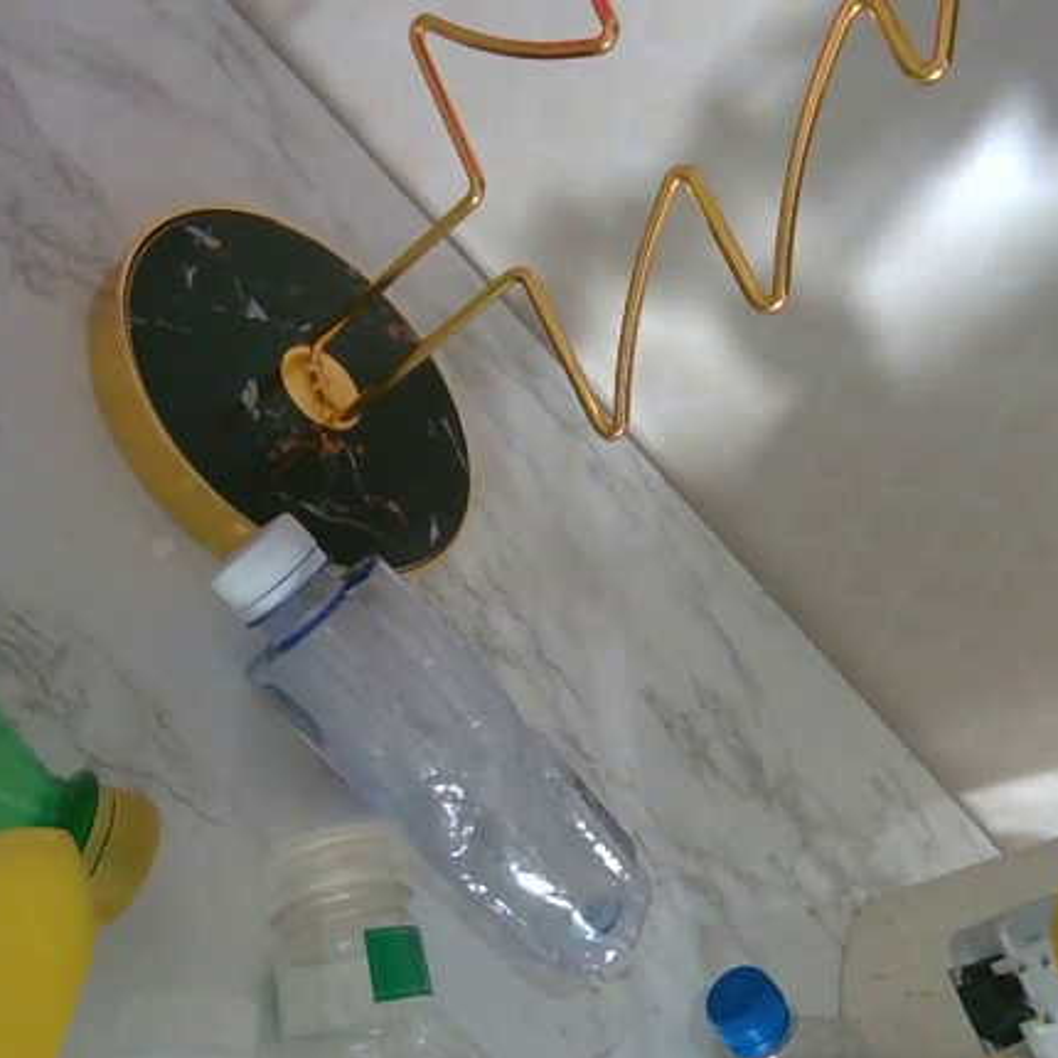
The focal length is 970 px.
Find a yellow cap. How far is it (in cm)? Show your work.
Location: (126, 835)
Endpoints: (101, 918), (136, 793)
Size in the image = sqrt((136 - 101)^2 + (918 - 793)^2) = 130 px
Real size ≈ 2.7 cm
Depth = focal length * real size / size in the image = 970 * 2.7 / 130 = 20.1 cm
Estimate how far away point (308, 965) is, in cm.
24.7
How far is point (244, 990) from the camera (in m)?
0.26
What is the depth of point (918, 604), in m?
0.65
